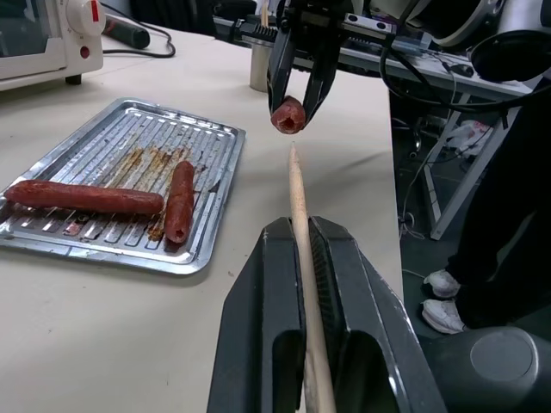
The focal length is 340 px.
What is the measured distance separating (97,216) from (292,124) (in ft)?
0.45

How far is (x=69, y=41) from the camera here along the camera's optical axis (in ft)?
1.18

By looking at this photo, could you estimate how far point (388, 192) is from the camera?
329mm

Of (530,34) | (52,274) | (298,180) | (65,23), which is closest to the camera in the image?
(298,180)

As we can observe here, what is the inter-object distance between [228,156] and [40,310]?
19.6cm

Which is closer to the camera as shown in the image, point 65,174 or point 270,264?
point 270,264

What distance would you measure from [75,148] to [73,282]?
0.457 feet

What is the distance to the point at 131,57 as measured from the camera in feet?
1.81

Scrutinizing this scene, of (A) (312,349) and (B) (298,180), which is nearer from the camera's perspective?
(A) (312,349)

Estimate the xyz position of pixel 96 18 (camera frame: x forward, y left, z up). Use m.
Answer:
(0.368, 0.193, 0.208)

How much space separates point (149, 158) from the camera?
28.9cm

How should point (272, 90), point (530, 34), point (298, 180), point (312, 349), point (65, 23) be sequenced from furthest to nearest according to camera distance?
point (65, 23)
point (530, 34)
point (272, 90)
point (298, 180)
point (312, 349)

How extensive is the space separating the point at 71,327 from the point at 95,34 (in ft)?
1.13

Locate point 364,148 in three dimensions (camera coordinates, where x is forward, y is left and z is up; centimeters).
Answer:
(41.0, -11.1, 7.2)

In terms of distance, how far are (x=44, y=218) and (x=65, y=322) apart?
8.2 centimetres

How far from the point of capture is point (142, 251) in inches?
7.94

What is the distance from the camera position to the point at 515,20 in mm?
270

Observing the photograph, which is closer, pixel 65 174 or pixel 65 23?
pixel 65 174

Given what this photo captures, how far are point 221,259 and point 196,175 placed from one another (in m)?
0.10

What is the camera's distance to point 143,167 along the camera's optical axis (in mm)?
277

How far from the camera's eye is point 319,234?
0.08 meters

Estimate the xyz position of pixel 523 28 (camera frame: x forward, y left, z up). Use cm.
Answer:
(26.7, -20.0, 14.4)

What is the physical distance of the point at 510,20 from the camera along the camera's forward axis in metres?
0.27
